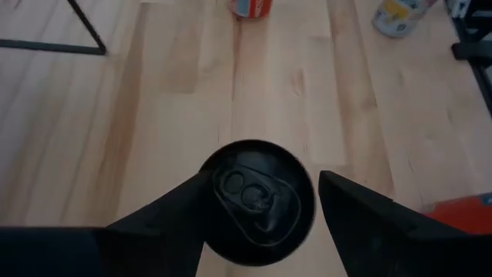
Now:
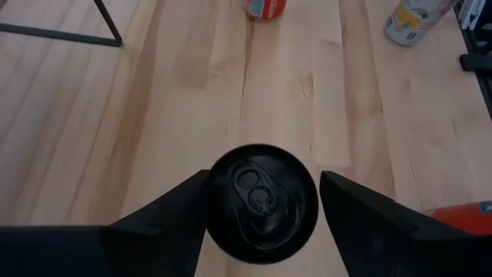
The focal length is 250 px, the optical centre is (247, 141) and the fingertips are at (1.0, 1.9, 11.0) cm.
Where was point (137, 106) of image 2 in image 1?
[126, 113]
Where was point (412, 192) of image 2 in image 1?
[411, 187]
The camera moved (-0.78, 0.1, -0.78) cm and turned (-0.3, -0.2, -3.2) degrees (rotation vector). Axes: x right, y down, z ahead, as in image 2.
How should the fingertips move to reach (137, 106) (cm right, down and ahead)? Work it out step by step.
In image 1: (126, 113)
Lens distortion: small
Without the rotation = (126, 113) rotated by (0.3, 0.2, 3.2) degrees = (129, 105)
Disparity in x = 129 - 137 = -8 px, too small to triangulate
Estimated depth ≈ 29.9 cm
Right of the camera = (x - centre x) × depth / focal length = (137 - 247) × 29.9 / 250 = -13.2 cm
Down from the camera = (y - centre y) × depth / focal length = (106 - 141) × 29.9 / 250 = -4.2 cm
From the fingertips = (right, down, depth) - fingertips = (-13.2, -4.2, 29.9) - (1.0, 1.9, 11.0) = (-14.2, -6.1, 18.9) cm
Between the fingers? no
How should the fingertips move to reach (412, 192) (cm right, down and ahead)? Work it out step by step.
In image 1: (411, 187)
Lens distortion: small
Without the rotation = (411, 187) rotated by (0.3, 0.2, 3.2) degrees = (409, 195)
Disparity in x = 409 - 412 = -3 px, too small to triangulate
Estimated depth ≈ 28.6 cm
Right of the camera ≈ 19.1 cm
Down from the camera ≈ 6.0 cm
From the fingertips = (right, down, depth) - fingertips = (19.1, 6.0, 28.6) - (1.0, 1.9, 11.0) = (18.1, 4.1, 17.6) cm
Between the fingers? no
